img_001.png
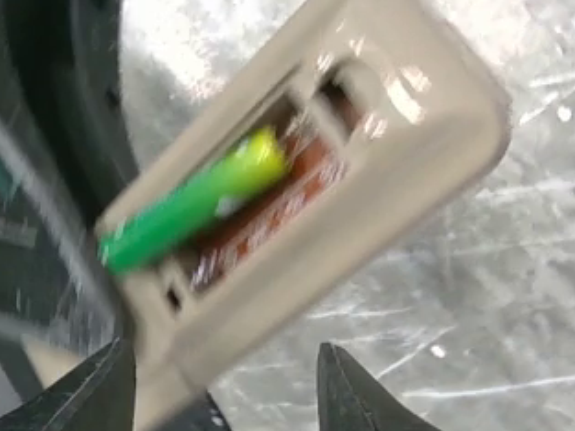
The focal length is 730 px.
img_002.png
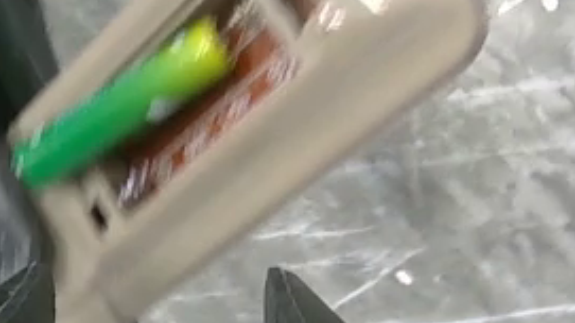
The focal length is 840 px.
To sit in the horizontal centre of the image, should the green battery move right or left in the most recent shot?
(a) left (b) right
b

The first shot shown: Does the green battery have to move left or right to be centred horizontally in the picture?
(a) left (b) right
b

